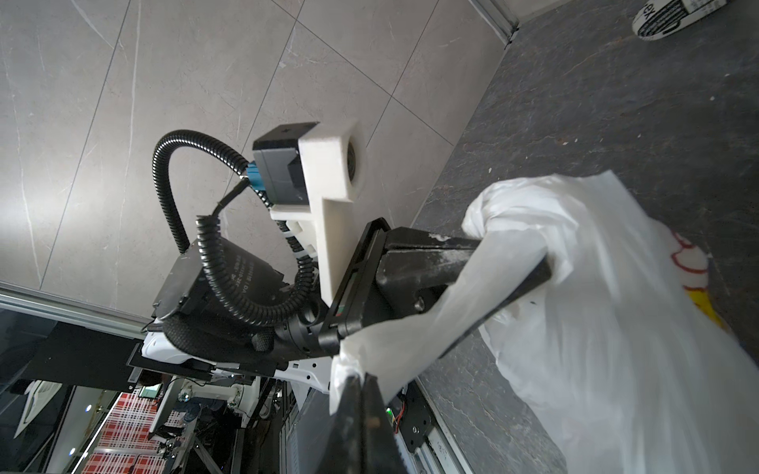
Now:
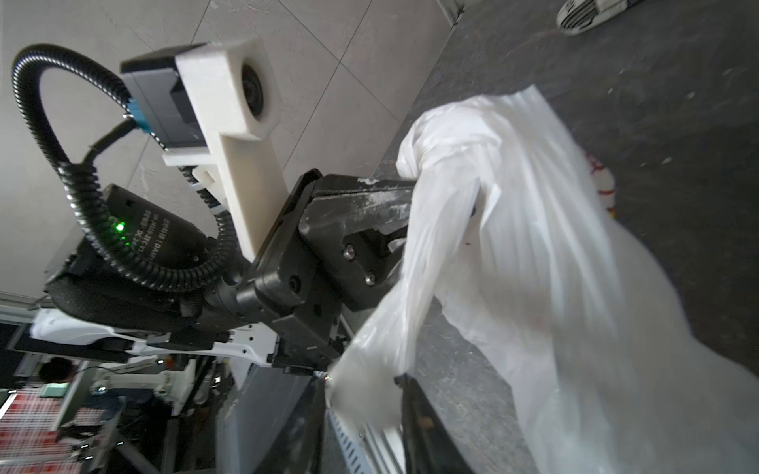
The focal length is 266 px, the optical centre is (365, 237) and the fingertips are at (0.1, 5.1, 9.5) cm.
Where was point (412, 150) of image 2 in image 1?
[480, 215]
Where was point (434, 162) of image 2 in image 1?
[500, 227]
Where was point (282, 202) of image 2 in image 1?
[353, 249]
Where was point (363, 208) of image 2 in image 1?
[438, 265]
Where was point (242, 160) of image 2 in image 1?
[332, 217]
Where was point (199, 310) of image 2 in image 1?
[271, 343]
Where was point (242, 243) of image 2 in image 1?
[323, 288]
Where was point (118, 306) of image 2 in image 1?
[213, 341]
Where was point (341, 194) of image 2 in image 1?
[414, 249]
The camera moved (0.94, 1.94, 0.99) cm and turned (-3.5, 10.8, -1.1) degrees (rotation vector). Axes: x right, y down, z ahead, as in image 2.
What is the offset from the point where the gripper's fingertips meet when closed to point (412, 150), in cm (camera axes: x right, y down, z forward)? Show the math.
Same point in image 1: (480, 215)
Lens distortion: small
With the camera's turn undone = (480, 215) rotated by (3.5, -10.8, 1.1) degrees = (425, 202)
Parallax in y = 202 - 150 = 52 px
Pixels from centre = 202 - 237 = -35 px
Depth = (focal length × move down - pixels from centre × move ahead) / parallax = (266 × 1.94 - (-35) × 0.99) / 52 = (516.04 - (-34.65)) / 52 = 550.69 / 52 = 10.6 cm
Right of the camera ≈ 1.8 cm
Down from the camera ≈ -3.2 cm
From the fingertips = (right, down, depth) - fingertips = (1.8, -3.2, 10.6) - (0.1, 5.1, 9.5) = (1.7, -8.3, 1.1) cm
Between the fingers? no
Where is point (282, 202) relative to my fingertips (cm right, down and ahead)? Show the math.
Same point in image 1: (353, 249)
Lens distortion: small, but non-square pixels can throw off triangulation
Depth ≈ 15.7 cm
Right of the camera ≈ -4.9 cm
Down from the camera ≈ -1.9 cm
From the fingertips = (right, down, depth) - fingertips = (-4.9, -1.9, 15.7) - (0.1, 5.1, 9.5) = (-5.0, -7.0, 6.2) cm
Between the fingers? no
